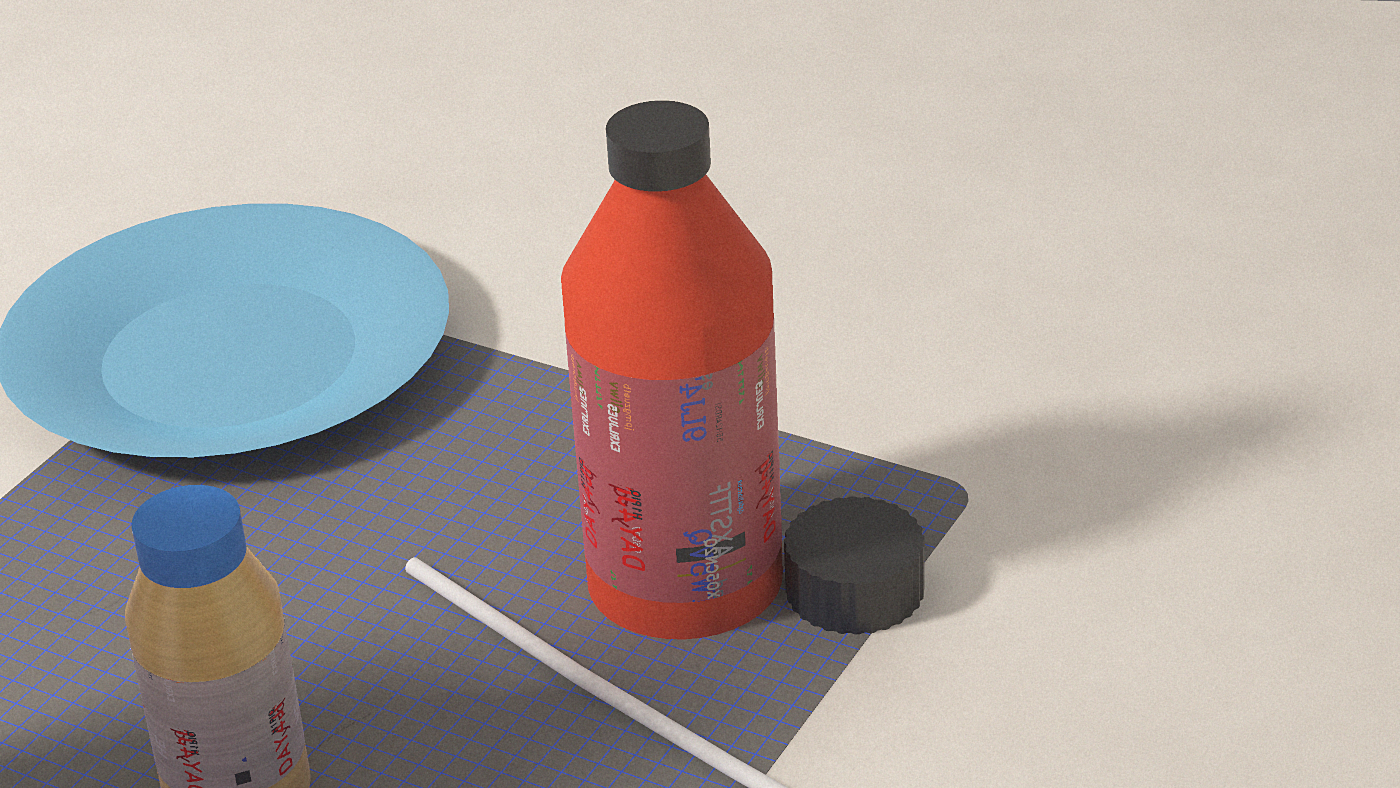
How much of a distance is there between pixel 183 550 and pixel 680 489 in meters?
0.159

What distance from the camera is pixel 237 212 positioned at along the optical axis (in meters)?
1.074

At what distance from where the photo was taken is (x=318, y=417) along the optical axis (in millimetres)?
966

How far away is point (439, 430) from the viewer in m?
0.981

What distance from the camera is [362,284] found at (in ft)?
3.418

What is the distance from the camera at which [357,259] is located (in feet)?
3.449

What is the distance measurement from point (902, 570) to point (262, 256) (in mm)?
314

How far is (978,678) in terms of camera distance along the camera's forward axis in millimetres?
863

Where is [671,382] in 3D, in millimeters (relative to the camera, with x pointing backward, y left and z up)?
(-826, 8, 3)

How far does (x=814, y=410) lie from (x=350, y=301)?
183mm

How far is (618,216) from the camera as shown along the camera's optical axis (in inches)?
32.19

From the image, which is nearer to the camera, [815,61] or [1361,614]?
[1361,614]

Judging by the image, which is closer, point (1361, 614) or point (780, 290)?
point (1361, 614)

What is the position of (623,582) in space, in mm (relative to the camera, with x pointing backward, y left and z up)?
(-877, 24, -59)

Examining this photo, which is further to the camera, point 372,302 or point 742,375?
point 372,302

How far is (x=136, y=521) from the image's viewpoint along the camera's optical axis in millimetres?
778

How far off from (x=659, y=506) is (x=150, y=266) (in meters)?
0.293
